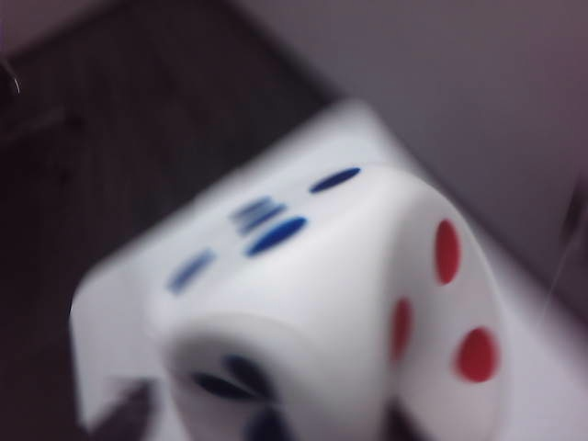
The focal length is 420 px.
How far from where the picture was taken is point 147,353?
1.555 feet

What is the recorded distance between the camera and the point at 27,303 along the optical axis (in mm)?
1510

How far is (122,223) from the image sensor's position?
1.626m

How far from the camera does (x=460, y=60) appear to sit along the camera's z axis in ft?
2.405

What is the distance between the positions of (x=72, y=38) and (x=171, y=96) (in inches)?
55.00

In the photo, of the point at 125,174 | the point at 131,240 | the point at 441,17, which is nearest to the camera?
the point at 441,17

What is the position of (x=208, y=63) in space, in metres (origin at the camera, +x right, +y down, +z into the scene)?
(-0.469, -0.800, 2.159)

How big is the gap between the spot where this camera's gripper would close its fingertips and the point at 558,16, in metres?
0.620

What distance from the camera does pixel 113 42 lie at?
8.672 ft

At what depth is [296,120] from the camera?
1.694 meters

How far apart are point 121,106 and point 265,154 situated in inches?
39.18

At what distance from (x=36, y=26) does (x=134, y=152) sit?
164.3 centimetres

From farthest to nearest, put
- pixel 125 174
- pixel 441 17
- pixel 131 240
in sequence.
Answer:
pixel 125 174, pixel 131 240, pixel 441 17

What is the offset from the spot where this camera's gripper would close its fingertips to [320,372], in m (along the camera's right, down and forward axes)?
(0.013, -0.005, -0.009)

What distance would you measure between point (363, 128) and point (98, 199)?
58.30 inches

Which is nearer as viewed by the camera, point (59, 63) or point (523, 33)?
point (523, 33)

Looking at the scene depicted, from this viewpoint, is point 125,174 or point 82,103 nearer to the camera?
point 125,174

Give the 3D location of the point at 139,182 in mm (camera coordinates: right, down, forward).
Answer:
(-667, -154, 1747)

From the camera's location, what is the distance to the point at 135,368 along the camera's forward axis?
0.466m

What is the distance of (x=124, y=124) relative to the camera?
2.046 meters

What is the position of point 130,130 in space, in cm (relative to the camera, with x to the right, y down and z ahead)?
(-80.3, -42.6, 200.2)

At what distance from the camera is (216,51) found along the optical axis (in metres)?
2.203

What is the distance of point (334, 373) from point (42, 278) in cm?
177.7

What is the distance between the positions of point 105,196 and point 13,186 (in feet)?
1.980

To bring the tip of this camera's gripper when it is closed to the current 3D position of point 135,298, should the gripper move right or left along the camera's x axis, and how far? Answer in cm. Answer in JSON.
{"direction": "left", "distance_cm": 19.8}

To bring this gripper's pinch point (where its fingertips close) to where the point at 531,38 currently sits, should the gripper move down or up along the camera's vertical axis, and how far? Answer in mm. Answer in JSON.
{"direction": "up", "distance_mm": 287}
